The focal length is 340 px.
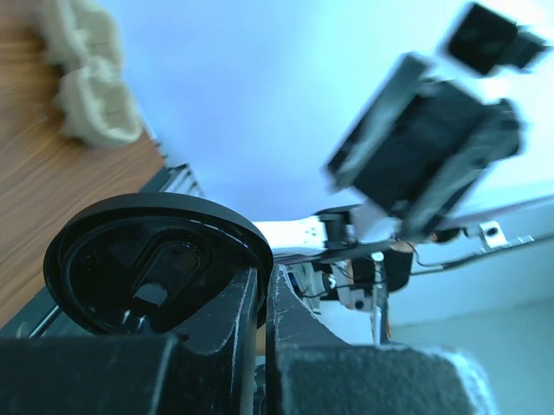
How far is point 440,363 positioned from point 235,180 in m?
0.789

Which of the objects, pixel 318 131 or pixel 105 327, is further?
pixel 318 131

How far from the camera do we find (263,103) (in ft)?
2.310

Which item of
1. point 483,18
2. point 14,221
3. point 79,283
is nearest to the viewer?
point 79,283

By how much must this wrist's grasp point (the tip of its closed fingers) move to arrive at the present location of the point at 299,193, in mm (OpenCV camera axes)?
(47, -65, 658)

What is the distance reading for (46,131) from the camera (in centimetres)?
44.8

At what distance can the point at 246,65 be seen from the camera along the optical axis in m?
0.670

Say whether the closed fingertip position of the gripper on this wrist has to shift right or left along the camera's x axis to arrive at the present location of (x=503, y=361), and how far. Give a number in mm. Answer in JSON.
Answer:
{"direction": "right", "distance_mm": 30}

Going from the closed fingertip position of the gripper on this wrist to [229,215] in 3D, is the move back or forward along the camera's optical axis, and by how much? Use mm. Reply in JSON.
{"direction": "back", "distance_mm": 20}

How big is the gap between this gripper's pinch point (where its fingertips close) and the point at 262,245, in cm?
1.7

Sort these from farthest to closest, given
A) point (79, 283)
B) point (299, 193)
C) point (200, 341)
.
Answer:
point (299, 193) > point (79, 283) > point (200, 341)

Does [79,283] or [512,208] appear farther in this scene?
[512,208]

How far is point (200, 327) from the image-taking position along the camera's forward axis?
3.08 inches

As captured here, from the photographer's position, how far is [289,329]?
7.5cm

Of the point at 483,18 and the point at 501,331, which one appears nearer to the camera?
the point at 483,18

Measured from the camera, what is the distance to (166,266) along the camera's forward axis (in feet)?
0.461

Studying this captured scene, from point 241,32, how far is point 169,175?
32.2 centimetres

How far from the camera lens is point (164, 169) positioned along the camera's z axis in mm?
706

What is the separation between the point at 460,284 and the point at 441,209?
2.810m

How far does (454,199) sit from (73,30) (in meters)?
0.521

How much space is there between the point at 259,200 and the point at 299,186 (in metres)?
0.108

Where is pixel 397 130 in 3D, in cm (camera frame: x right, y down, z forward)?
(8.6, -6.0, 25.1)

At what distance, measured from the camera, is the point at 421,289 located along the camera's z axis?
8.938 feet

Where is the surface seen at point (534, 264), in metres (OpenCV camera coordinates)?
(1.887, 0.404, 2.498)

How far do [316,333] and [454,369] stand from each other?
44mm

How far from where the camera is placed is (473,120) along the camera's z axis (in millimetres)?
235

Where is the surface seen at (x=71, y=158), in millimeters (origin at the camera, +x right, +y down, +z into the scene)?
(-302, -74, 477)
